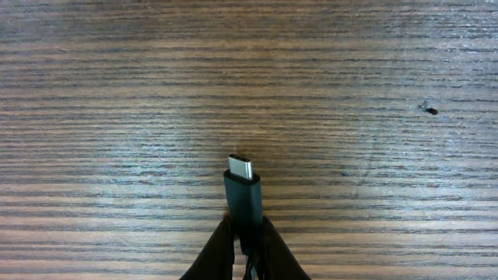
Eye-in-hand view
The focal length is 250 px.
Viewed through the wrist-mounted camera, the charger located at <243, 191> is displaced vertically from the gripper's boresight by 21 millimetres up.
